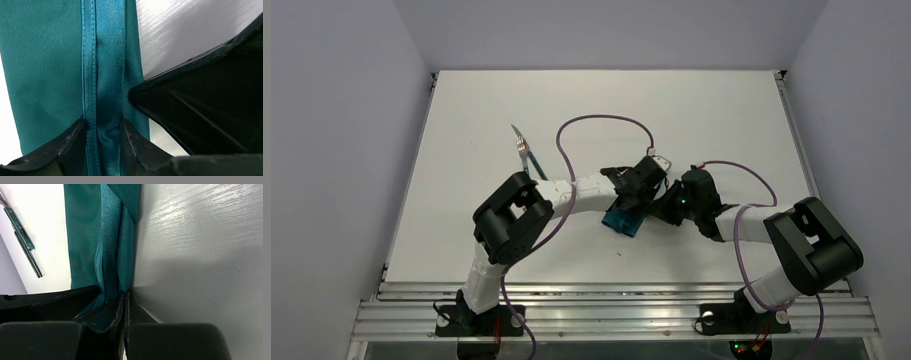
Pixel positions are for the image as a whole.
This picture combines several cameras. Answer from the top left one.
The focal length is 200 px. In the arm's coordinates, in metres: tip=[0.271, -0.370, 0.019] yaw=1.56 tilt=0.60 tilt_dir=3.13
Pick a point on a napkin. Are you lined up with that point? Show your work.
Napkin: at (41, 44)
Where the gripper would land if lowered straight down: (102, 122)
Error right in the image ≈ -0.038 m
Error up in the image ≈ 0.055 m
Image right, in the arm's axes = (cos(yaw), sin(yaw)) = (cos(1.56), sin(1.56)) = (0.011, 1.000)
Image up, in the arm's axes = (-sin(yaw), cos(yaw)) = (-1.000, 0.011)
Move = error right × image right + error up × image up = -0.038 × (0.011, 1.000) + 0.055 × (-1.000, 0.011) = (-0.055, -0.037) m
New position = tip + move = (0.271, -0.370) + (-0.055, -0.037) = (0.216, -0.407) m
Length of the move = √((-0.055)² + (-0.037)²) = 0.066 m
Lined up (within 0.02 m)? 0.066 ≥ 0.02, so no
